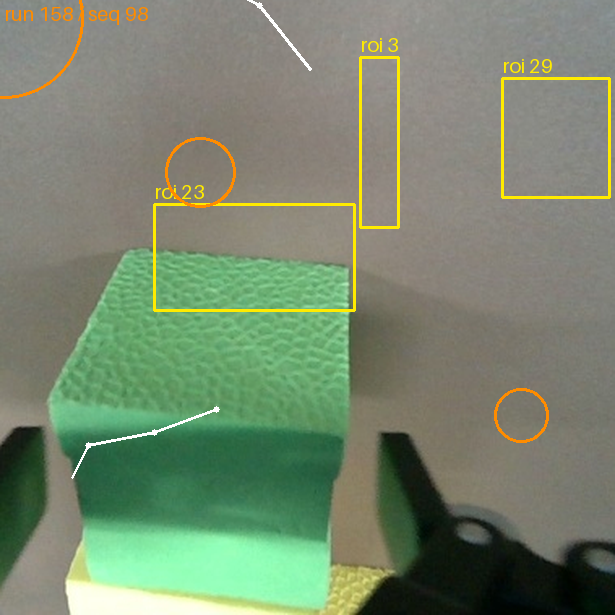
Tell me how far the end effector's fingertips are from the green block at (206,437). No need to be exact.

The gap from the gripper tips to the green block at (206,437) is around 4 cm.

